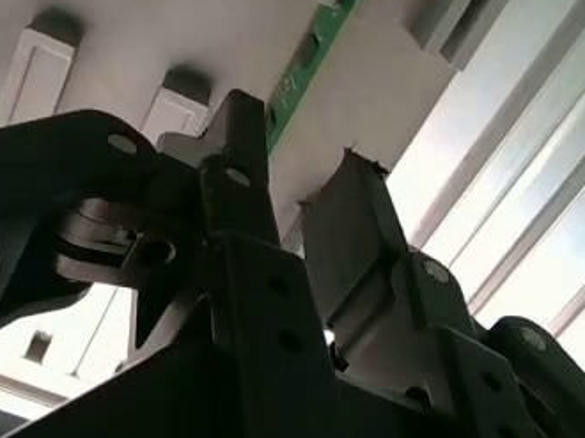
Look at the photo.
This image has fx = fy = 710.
<question>From the viewpoint of this shot, is point (429,339) under 200 mm away?</question>
<answer>Yep</answer>
<question>Tell me how far into the scene point (561,15) sits, measured from the camera.</question>
<answer>242 mm</answer>
<question>Depth of point (210,376) from the viewer?</question>
<answer>82 mm</answer>
<question>Which is farther away in this picture, point (222,164) or point (527,203)?</question>
<answer>Point (527,203)</answer>
<question>the camera and point (194,125) less than 400 mm apart?</question>
<answer>Yep</answer>
<question>distance point (222,164) and point (573,153)</question>
<answer>191 mm</answer>
<question>What's the depth of point (573,153) in this frame?</question>
<answer>270 mm</answer>
